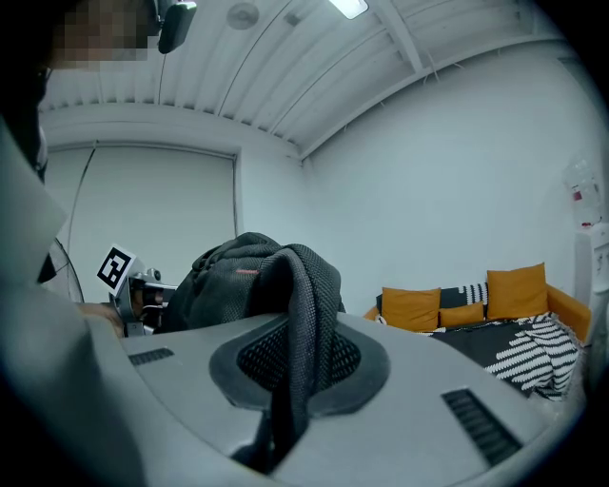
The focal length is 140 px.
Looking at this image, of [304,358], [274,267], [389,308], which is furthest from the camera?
[389,308]

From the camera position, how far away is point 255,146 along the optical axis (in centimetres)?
147.2

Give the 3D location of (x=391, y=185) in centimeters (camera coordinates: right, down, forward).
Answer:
(81.4, -53.6, 120.0)

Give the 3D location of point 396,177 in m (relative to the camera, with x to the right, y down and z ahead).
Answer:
(0.851, -0.602, 1.159)

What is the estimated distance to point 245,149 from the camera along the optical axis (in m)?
1.406

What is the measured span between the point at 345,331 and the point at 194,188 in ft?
5.502

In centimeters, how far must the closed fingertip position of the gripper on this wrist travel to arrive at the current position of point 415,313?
132.7

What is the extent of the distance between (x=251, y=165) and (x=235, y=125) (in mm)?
549

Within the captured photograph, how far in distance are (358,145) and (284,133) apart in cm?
93.4

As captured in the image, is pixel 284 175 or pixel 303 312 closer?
pixel 303 312

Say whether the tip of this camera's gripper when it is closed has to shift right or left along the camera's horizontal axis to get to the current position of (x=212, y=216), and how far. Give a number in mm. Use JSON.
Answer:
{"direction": "left", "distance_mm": 902}

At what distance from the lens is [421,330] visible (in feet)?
2.801

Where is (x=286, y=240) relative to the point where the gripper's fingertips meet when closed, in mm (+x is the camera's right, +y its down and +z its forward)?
(-196, -66, 1433)

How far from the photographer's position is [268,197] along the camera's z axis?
59.04 inches

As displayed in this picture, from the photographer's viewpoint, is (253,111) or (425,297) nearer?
(425,297)

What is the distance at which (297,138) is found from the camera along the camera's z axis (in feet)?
5.569

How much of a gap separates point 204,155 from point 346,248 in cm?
192.9

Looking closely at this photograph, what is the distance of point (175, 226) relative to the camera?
1.025 m

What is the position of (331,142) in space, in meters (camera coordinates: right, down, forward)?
(0.334, -1.283, 1.633)

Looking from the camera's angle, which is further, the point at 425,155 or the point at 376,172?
the point at 376,172

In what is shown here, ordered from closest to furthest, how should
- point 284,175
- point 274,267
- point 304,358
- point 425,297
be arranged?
point 304,358, point 274,267, point 425,297, point 284,175

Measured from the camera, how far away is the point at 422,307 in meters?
0.906

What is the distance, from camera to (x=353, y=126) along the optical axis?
1401 mm

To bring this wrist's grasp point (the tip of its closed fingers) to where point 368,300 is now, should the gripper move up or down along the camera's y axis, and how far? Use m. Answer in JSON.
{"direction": "down", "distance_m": 0.571}

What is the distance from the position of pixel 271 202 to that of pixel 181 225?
924mm

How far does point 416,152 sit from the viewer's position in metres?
0.991

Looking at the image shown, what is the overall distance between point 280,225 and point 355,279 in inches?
39.58
